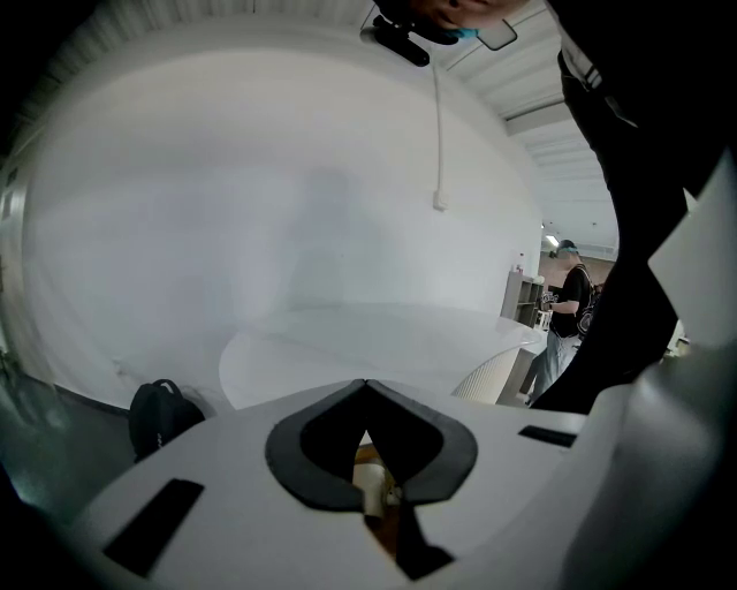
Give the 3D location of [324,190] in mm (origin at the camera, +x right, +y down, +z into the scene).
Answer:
(-146, -385, 584)

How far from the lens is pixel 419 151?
67.6cm

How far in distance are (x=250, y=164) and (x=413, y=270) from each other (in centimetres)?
79.5

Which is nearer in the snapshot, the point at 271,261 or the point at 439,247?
the point at 271,261

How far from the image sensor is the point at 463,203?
0.827 metres

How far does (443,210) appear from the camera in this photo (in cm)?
78.7

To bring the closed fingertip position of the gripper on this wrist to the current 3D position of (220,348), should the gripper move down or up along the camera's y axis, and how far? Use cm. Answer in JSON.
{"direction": "down", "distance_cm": 16.2}

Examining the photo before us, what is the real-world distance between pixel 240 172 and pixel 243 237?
0.798 feet

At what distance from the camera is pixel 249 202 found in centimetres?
50.3

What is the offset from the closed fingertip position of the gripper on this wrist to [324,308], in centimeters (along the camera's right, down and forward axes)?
(-16.3, 0.3, 56.6)

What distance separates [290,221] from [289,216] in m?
0.021

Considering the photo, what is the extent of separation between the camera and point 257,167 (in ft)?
1.580

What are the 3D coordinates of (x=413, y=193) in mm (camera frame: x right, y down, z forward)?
(229, -459, 710)

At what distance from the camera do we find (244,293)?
560 mm

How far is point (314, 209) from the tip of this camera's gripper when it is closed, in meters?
0.630

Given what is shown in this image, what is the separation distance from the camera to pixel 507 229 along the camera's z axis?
3.416 ft

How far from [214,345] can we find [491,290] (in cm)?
159.1

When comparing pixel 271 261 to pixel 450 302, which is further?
pixel 450 302

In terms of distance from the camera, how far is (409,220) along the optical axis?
2.394ft

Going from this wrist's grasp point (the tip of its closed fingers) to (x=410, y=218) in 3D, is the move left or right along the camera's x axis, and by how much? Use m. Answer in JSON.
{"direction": "right", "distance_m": 0.203}

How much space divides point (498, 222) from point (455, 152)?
0.564 meters

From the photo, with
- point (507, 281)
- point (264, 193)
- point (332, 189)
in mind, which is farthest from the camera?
point (507, 281)

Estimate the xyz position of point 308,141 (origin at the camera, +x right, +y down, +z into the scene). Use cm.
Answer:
(-20.9, -57.9, 51.6)

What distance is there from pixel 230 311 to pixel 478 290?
1.322 metres

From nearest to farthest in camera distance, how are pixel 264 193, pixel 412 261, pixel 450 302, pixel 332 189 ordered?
pixel 264 193
pixel 332 189
pixel 412 261
pixel 450 302

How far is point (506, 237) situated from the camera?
1.050 metres

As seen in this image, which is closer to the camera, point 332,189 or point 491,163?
point 332,189
